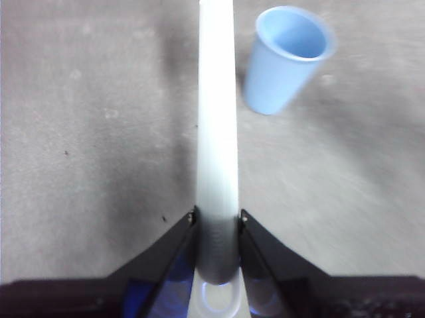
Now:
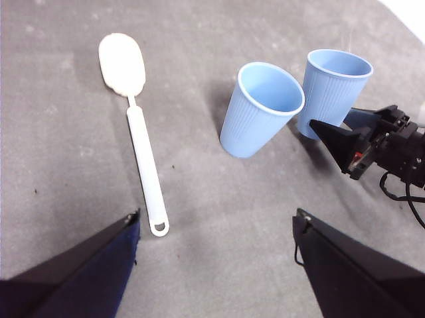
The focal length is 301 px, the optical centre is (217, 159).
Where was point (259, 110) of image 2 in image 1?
[283, 57]
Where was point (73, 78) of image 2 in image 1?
[94, 42]
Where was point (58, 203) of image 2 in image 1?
[88, 163]
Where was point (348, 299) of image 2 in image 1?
on the gripper
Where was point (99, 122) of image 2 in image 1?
[122, 85]
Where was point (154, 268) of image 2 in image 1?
hidden
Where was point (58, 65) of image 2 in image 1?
[78, 30]
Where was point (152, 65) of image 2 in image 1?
[171, 24]
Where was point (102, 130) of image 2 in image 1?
[125, 93]
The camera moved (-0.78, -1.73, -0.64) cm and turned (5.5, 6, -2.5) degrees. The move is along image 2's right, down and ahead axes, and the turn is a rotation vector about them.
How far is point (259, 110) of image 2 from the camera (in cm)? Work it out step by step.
Same point in image 1: (283, 57)
Lens distortion: small
With the camera's turn undone = (283, 57) rotated by (-5.5, -6, 2.5) degrees = (253, 92)
Shift in y = 92 − 110 = -18 px
Pixels from centre = 92 − 159 = -67 px
Depth = (focal length × move down − pixels from centre × move ahead) / shift = (301 × (-1.73) − (-67) × (-0.64)) / (-18) = (-520.73 − 42.88) / (-18) = -563.61 / (-18) = 31.3 cm
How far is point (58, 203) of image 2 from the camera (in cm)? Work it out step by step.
Same point in image 1: (88, 163)
Lens distortion: small
With the camera's turn undone = (88, 163) rotated by (-5.5, -6, 2.5) degrees = (47, 186)
Shift in y = 186 − 203 = -17 px
Pixels from centre = 186 − 159 = 27 px
Depth = (focal length × move down − pixels from centre × move ahead) / shift = (301 × (-1.73) − 27 × (-0.64)) / (-17) = (-520.73 − (-17.28)) / (-17) = -503.45 / (-17) = 29.6 cm
